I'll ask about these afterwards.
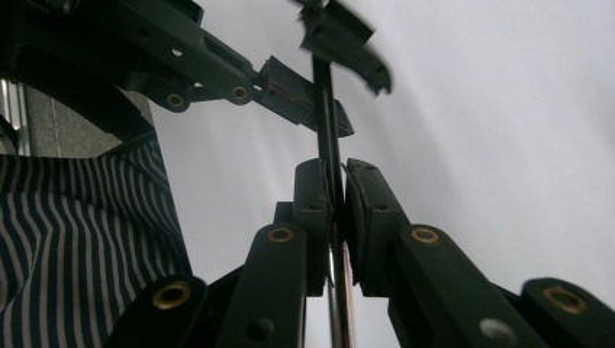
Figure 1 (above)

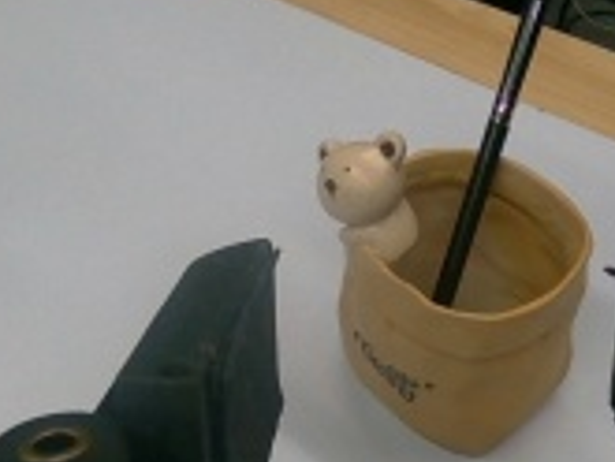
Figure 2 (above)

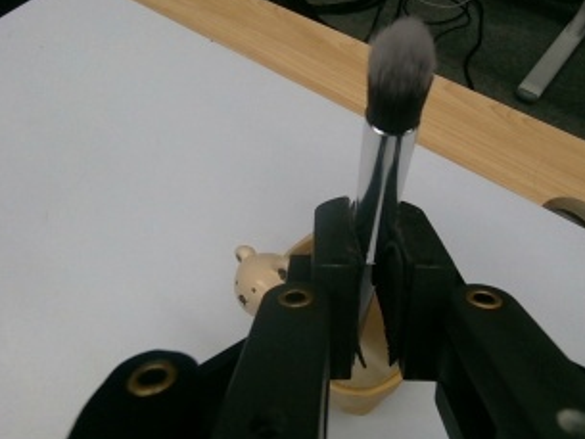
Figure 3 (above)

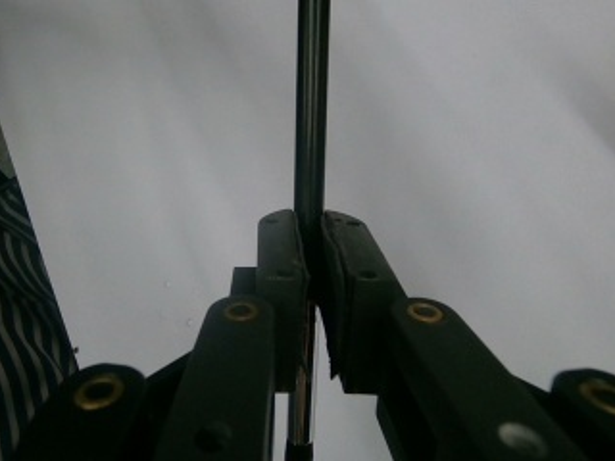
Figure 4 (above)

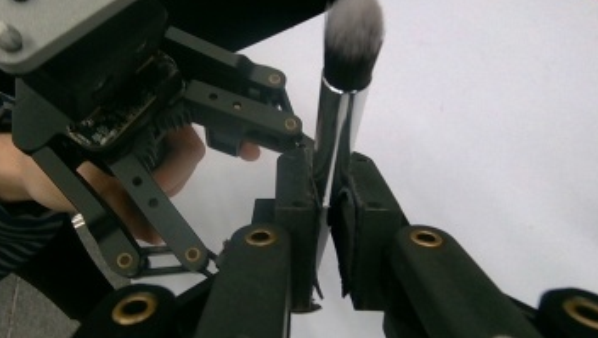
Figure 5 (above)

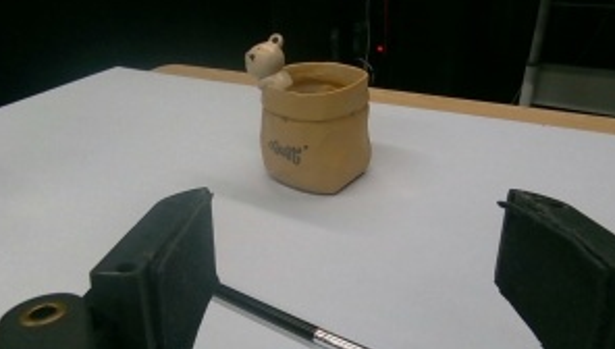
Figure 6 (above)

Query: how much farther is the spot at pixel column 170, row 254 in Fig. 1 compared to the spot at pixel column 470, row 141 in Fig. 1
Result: 80 millimeters
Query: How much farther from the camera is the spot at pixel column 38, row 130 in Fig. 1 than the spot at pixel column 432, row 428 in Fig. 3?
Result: 789 millimeters
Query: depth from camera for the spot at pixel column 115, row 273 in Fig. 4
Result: 204 millimeters
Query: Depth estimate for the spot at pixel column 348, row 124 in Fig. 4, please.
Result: 224 millimeters
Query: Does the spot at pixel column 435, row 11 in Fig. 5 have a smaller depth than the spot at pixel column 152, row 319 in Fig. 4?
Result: Nope
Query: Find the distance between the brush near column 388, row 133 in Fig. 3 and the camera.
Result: 69 millimeters
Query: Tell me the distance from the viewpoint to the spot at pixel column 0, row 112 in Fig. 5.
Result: 209 millimeters
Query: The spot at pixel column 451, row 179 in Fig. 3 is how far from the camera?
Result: 298 millimeters
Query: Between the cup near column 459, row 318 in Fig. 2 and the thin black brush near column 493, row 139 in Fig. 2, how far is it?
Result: 65 millimeters
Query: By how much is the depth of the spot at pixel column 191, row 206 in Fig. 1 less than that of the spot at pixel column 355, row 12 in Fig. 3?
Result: 1287 millimeters
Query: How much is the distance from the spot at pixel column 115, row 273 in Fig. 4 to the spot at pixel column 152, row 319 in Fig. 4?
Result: 32 millimeters
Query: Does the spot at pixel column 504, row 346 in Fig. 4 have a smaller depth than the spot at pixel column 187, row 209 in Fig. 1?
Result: Yep
